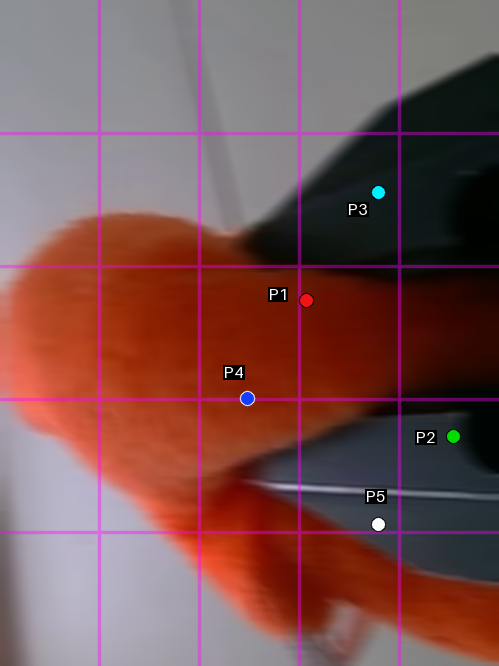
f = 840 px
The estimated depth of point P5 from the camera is 0.069 m.
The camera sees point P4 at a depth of 0.072 m.
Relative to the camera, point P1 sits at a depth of 0.072 m.
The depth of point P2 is 0.061 m.
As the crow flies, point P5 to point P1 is 0.019 m.
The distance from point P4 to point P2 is 0.018 m.
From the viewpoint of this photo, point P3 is 0.069 m away.
